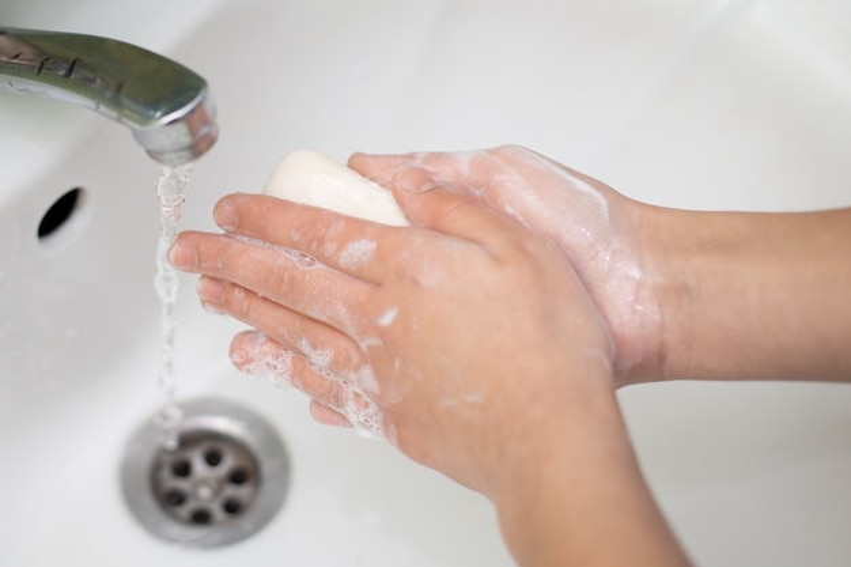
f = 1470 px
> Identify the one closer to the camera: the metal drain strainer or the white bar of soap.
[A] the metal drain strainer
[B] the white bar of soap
B
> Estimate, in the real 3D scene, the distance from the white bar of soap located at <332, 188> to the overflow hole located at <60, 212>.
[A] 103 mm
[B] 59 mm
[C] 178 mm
A
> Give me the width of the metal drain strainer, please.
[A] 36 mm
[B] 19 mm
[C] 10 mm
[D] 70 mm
D
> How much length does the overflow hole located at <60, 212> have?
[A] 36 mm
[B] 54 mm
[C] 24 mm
C
